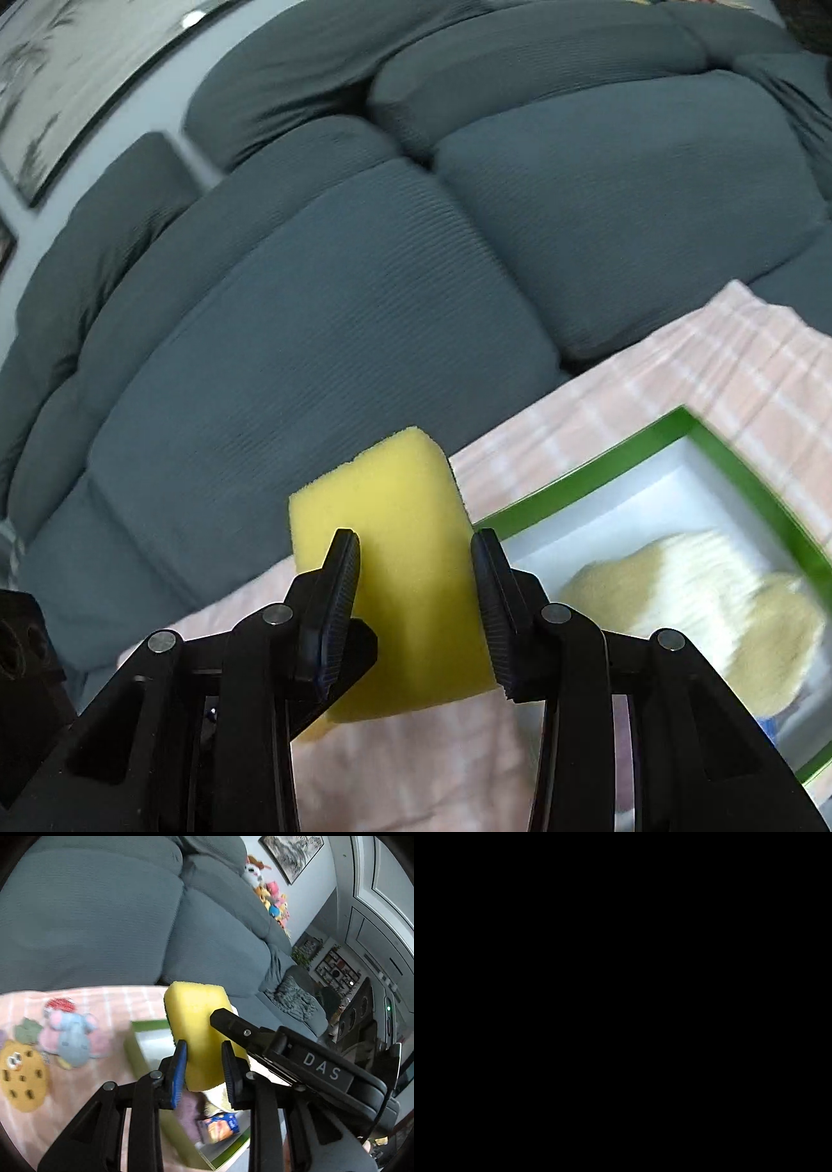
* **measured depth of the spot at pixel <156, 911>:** 0.325 m
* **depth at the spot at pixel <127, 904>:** 0.261 m
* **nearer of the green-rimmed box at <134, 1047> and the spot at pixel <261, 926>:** The green-rimmed box at <134, 1047>
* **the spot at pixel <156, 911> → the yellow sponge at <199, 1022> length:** 0.342 m
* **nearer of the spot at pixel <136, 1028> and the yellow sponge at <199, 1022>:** The yellow sponge at <199, 1022>
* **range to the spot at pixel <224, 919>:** 0.516 m
